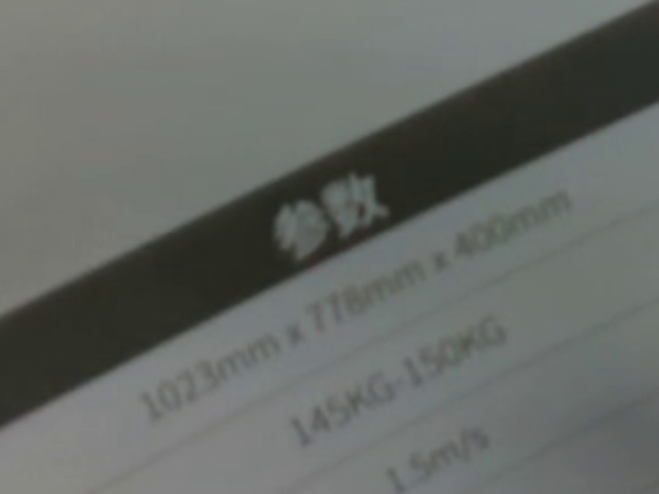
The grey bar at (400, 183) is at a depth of one hundred eighteen millimetres.
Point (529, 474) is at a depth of one hundred twenty-three millimetres.
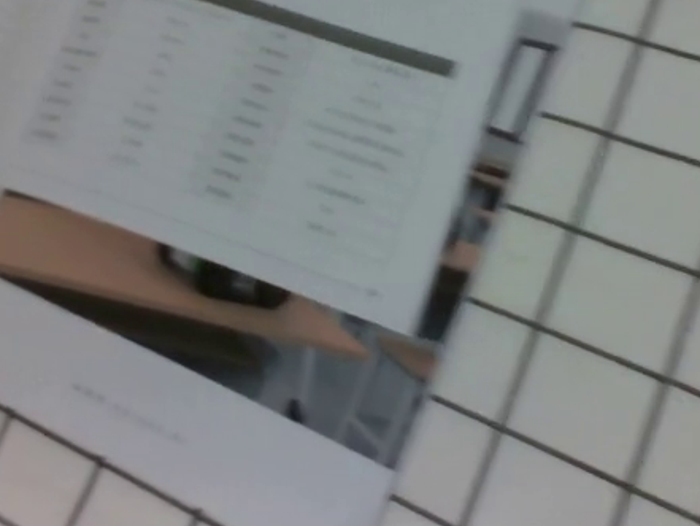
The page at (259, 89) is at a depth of four hundred ten millimetres.
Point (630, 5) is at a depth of three hundred eighty-four millimetres.
